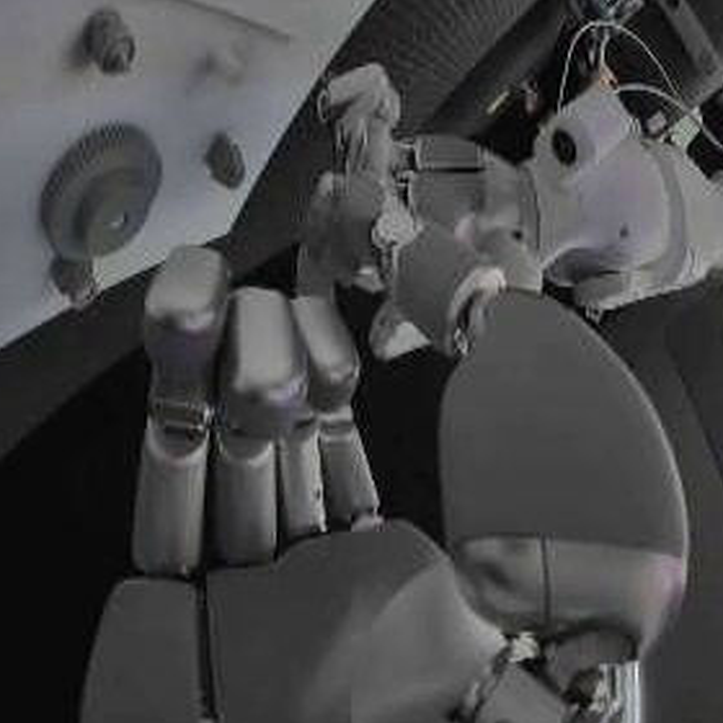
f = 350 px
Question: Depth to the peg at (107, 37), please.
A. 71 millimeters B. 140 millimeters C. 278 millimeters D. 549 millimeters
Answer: A

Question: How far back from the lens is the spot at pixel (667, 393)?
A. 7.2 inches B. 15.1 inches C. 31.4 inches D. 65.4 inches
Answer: D

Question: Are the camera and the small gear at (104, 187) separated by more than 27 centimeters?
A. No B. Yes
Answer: A

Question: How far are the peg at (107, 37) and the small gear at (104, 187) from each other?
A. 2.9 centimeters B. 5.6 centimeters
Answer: B

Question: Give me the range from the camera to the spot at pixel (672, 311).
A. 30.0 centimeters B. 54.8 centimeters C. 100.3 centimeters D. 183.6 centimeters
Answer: D

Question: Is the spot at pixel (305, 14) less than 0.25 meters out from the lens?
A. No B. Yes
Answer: B

